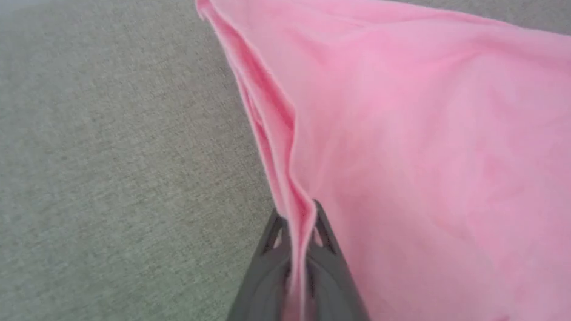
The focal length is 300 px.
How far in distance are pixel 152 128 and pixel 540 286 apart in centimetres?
19.8

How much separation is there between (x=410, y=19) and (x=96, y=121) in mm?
176

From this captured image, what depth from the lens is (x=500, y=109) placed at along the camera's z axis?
0.15m

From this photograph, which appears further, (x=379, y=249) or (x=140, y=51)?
(x=140, y=51)

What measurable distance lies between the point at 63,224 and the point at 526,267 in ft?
0.68

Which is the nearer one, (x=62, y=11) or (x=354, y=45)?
(x=354, y=45)

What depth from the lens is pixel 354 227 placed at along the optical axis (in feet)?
0.43

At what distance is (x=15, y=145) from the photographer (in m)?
0.14

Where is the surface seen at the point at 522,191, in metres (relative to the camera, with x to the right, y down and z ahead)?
(0.117, 0.015, 0.138)

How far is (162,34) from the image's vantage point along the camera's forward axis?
179 mm

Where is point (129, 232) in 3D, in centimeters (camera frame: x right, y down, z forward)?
(-6.7, 3.1, 13.3)

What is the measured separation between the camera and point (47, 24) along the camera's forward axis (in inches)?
7.06

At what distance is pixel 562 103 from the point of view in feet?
0.51

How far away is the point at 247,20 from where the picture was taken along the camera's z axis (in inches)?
6.03

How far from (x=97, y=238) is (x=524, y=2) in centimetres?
32.8

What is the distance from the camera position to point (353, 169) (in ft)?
0.46

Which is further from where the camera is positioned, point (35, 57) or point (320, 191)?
point (35, 57)
